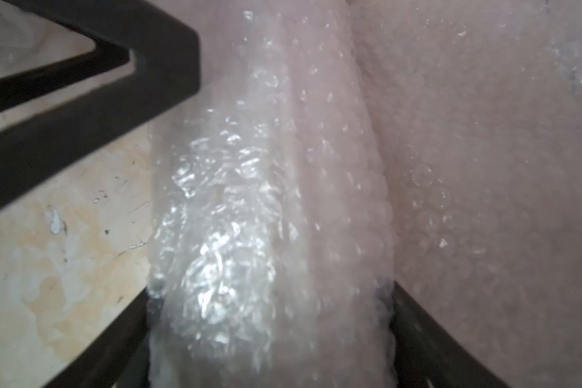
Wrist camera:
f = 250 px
Input: In gripper-forward terms, how far away is the bubble wrap near x=492, y=95 from the tips? In millimetres, please. A rough figure will do.
Output: 83 mm
Input: From the wrist camera, does the bubble wrap near x=492, y=95 show up left or right of the gripper?
Output: right
Input: Up-down offset from the TCP line to the bubble wrap near x=492, y=95, per the wrist camera? In millimetres, please. A rough figure will do.
Output: up 54 mm
